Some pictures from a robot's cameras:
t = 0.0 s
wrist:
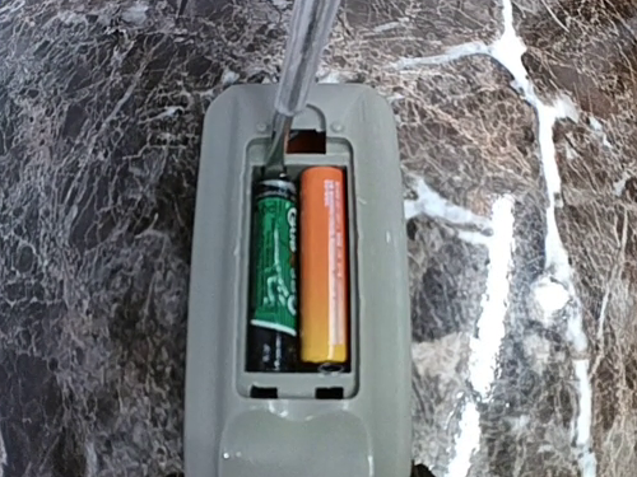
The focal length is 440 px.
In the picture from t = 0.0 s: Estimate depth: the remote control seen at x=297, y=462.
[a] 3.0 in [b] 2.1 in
a
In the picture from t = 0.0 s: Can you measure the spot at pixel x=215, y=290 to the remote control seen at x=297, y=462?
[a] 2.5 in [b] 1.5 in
b
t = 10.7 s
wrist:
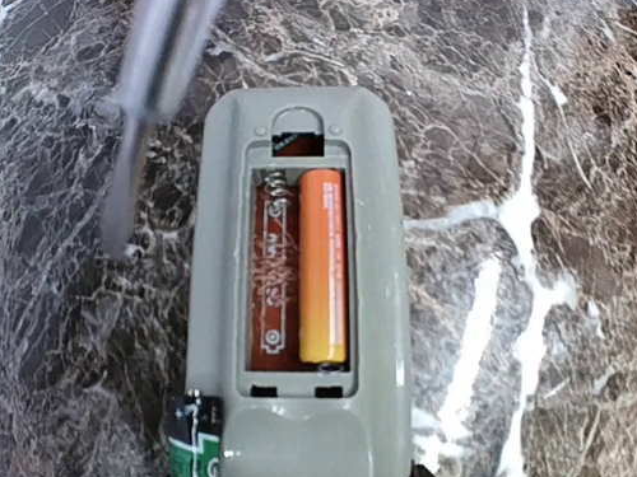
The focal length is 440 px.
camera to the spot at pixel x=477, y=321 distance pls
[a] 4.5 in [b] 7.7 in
a
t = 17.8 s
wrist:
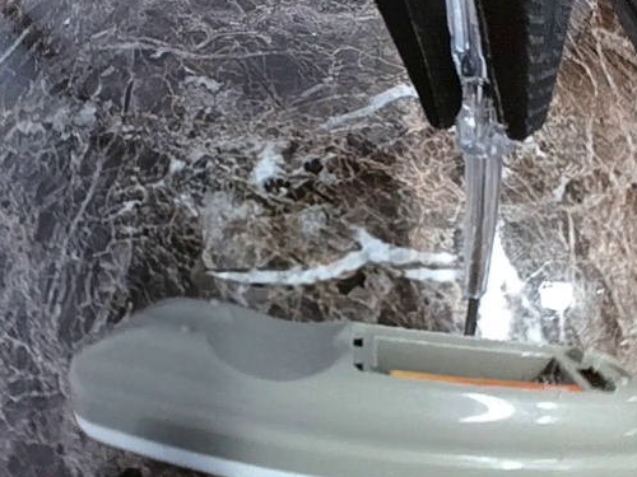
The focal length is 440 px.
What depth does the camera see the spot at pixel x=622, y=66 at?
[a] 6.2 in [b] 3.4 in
a
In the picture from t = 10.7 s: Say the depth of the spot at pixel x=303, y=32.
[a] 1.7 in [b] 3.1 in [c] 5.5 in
c
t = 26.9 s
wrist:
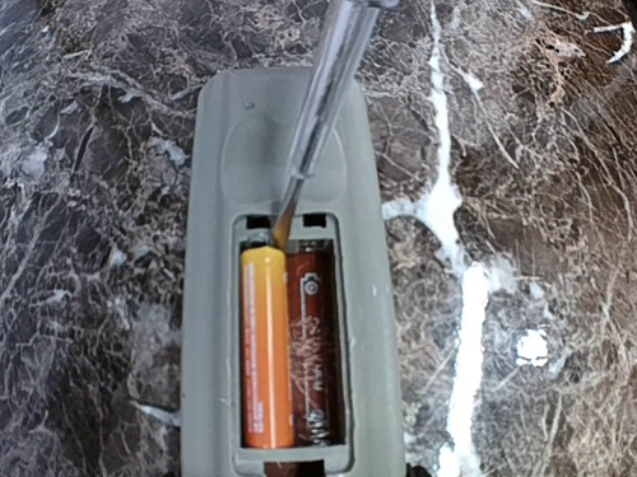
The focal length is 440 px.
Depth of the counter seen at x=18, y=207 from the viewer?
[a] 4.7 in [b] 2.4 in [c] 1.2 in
a
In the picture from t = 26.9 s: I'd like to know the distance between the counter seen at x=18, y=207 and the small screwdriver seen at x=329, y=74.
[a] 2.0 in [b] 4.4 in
b
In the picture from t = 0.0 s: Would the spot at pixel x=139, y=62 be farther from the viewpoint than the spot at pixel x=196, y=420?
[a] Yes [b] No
a
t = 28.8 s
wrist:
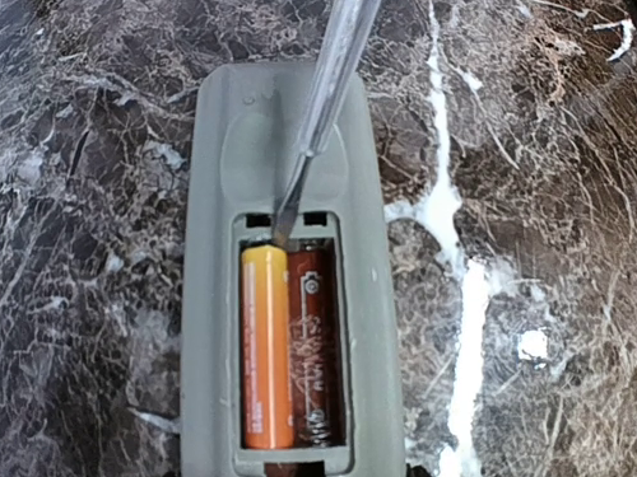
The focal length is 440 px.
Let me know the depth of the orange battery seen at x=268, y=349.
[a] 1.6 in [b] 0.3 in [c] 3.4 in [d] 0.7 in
c
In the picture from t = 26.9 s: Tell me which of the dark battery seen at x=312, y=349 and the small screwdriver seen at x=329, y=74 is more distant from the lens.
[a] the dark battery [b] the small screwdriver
a
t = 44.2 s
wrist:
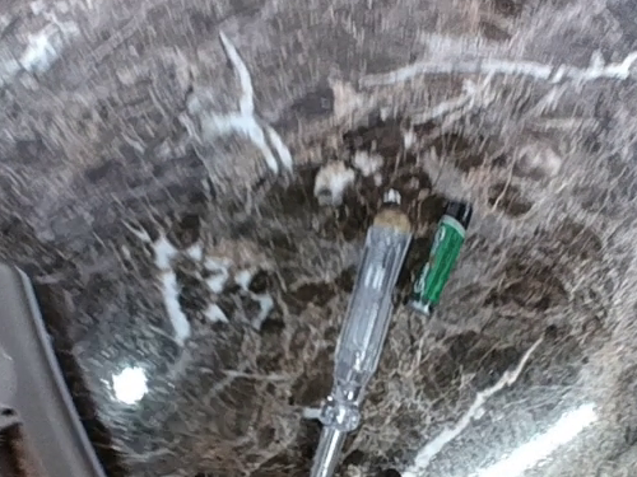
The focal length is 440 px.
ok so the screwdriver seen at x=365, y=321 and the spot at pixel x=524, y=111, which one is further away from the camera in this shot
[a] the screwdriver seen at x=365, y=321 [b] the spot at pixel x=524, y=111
b
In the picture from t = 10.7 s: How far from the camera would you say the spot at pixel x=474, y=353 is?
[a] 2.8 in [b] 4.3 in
b
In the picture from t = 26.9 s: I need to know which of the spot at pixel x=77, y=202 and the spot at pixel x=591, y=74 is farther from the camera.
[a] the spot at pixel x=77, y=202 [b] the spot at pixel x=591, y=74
b
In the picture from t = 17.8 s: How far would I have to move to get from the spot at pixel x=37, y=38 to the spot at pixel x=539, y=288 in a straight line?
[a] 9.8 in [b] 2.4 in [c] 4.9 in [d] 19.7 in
a
